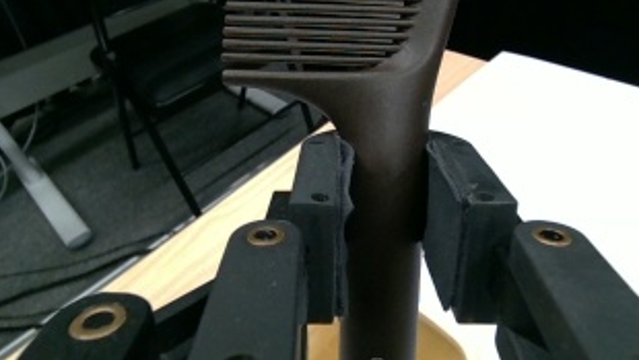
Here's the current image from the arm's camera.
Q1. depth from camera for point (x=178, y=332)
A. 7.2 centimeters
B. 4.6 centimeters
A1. A.

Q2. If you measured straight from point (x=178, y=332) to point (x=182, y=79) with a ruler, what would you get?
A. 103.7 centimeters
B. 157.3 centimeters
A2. A.

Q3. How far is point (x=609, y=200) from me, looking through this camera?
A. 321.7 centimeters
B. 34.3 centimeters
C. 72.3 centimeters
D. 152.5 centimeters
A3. B.

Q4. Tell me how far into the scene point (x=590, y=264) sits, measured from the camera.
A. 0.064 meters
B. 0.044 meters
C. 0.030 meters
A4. A.

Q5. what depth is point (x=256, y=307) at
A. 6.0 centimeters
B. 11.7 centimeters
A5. A.

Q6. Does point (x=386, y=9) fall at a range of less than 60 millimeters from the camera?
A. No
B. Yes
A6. A.

